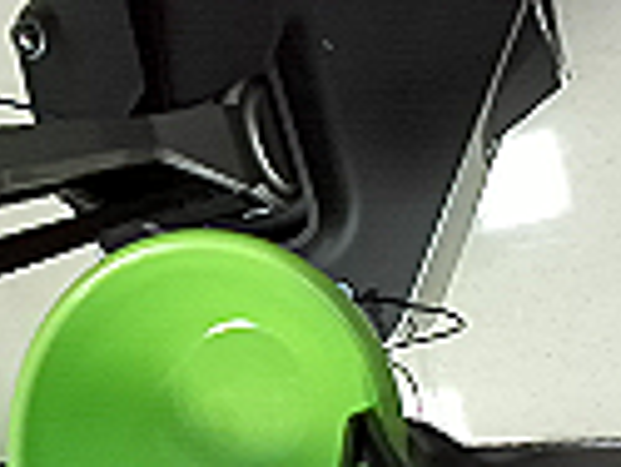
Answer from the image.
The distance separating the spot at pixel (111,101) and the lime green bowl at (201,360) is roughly 500mm.
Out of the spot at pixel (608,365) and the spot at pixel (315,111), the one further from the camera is the spot at pixel (608,365).
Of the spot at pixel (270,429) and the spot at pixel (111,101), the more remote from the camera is the spot at pixel (111,101).
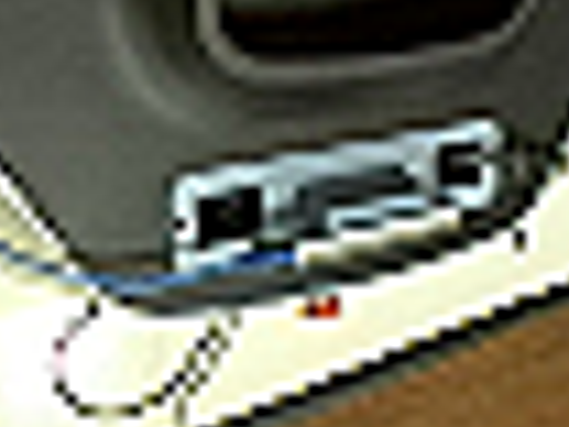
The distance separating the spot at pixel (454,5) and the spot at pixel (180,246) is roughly 211mm.
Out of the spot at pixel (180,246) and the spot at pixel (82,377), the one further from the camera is the spot at pixel (82,377).
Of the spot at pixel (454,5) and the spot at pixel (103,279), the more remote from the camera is the spot at pixel (454,5).
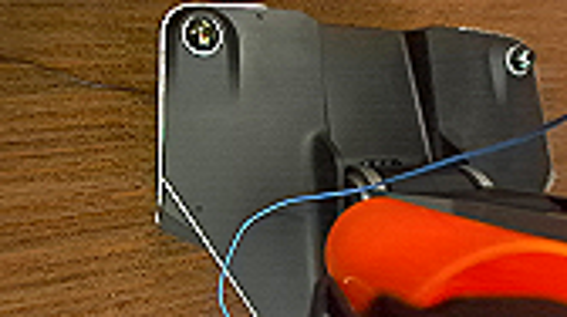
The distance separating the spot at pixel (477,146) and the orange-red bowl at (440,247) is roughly 458mm.
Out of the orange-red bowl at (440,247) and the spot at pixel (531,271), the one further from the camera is the spot at pixel (531,271).
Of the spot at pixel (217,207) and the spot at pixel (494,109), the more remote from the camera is the spot at pixel (494,109).
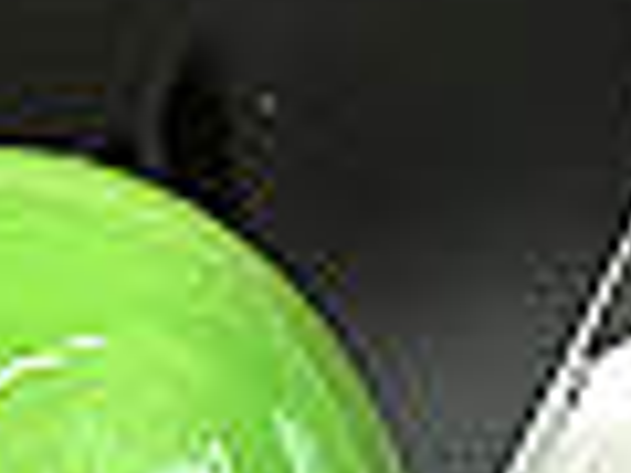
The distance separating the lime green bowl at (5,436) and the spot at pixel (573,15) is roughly 312mm.
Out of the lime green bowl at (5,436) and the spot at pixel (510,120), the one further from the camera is the spot at pixel (510,120).
